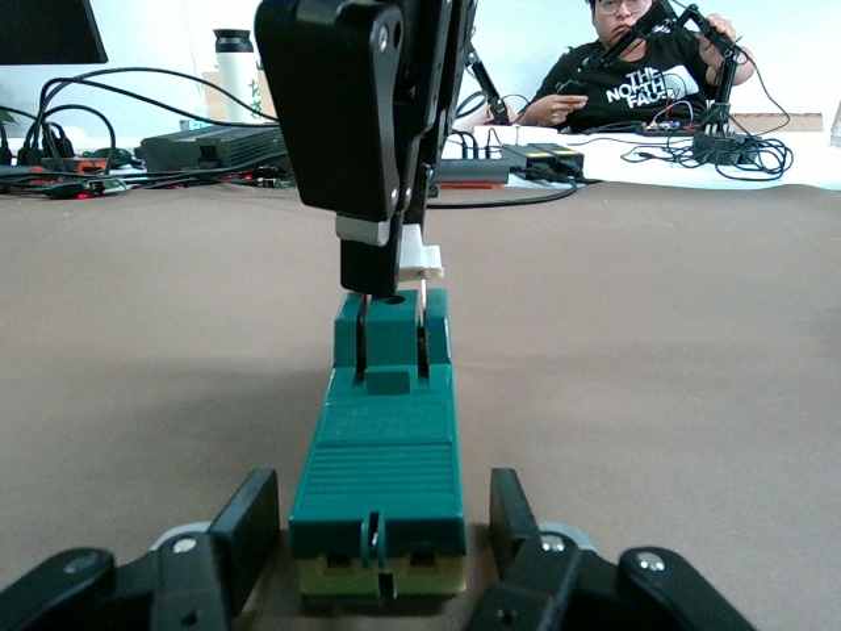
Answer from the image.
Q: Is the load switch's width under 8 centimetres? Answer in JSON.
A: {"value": true}
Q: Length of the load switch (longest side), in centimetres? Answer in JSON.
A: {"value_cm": 10.3}
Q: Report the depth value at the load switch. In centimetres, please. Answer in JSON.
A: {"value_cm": 14.0}
